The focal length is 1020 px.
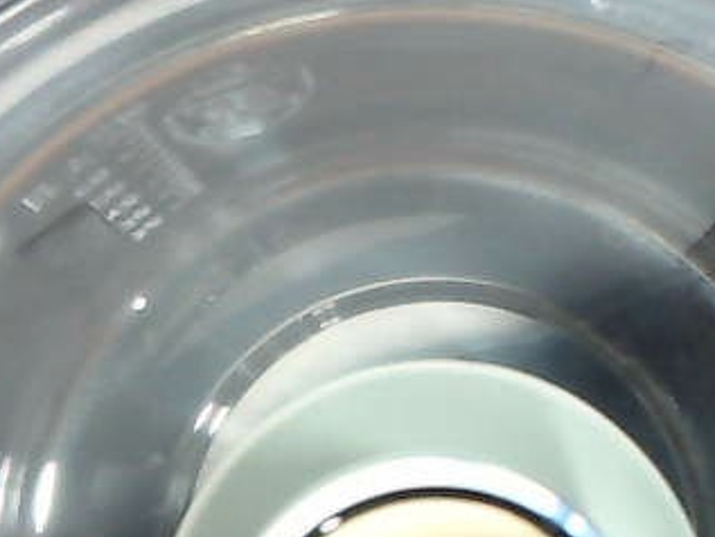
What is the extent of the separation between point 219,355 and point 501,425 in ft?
0.449

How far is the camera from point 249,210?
0.744 feet

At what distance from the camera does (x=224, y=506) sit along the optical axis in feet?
0.413

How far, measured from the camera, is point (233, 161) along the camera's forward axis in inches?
8.31

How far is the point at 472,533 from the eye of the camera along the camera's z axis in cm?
10.2

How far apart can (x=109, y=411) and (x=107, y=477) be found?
16 mm

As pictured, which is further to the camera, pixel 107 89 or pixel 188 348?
pixel 188 348

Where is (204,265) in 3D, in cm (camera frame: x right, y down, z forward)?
(-3.4, -0.1, 23.3)

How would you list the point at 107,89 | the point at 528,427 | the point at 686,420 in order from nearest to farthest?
the point at 528,427, the point at 107,89, the point at 686,420

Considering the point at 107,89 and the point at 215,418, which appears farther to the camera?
the point at 215,418

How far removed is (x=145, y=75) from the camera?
7.19 inches

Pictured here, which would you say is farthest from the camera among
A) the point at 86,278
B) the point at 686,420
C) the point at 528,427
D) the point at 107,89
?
the point at 686,420

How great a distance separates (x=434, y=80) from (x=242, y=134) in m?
0.039

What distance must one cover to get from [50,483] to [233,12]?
0.111 m

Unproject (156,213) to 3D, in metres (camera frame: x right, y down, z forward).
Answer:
(-0.040, -0.011, 0.213)

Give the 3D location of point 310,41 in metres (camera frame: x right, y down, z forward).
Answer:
(-0.008, -0.040, 0.186)

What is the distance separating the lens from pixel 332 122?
0.209 meters

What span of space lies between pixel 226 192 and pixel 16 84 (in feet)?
0.174

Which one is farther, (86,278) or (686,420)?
(686,420)

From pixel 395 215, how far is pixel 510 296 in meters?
0.036

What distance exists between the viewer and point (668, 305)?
24.2 centimetres

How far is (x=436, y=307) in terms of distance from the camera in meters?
0.251

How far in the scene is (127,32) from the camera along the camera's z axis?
17.6 centimetres
